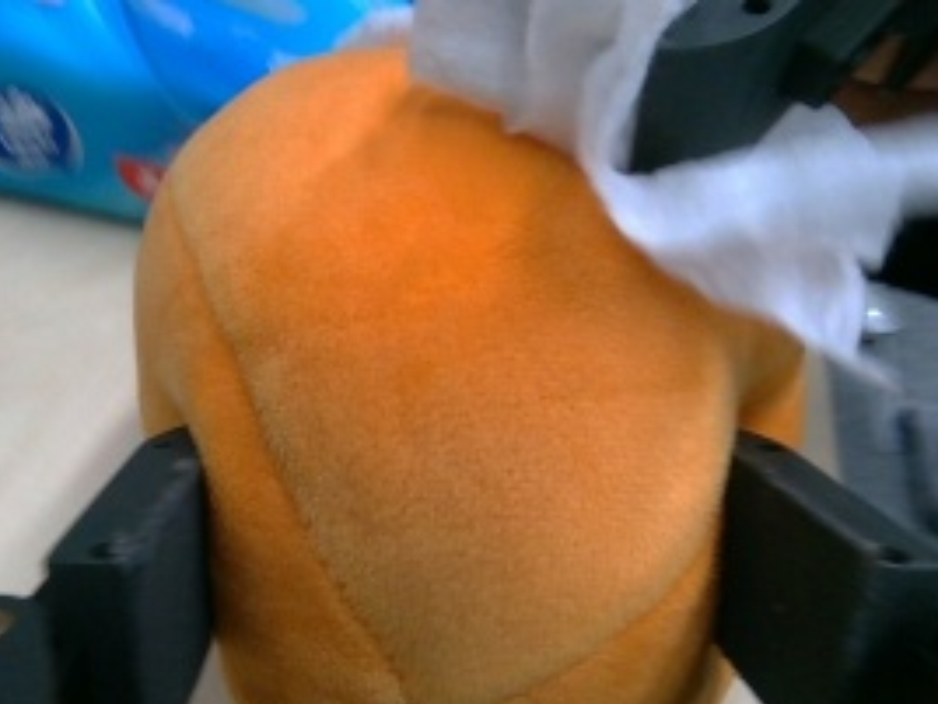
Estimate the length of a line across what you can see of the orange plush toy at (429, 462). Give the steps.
Actual size ≈ 8.1 cm
Endpoints: (137, 276), (710, 641)
Size in the image = √((710 - 137)² + (641 - 276)²) = 679 px
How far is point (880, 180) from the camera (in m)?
0.092
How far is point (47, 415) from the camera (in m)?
0.208
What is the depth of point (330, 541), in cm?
7.9
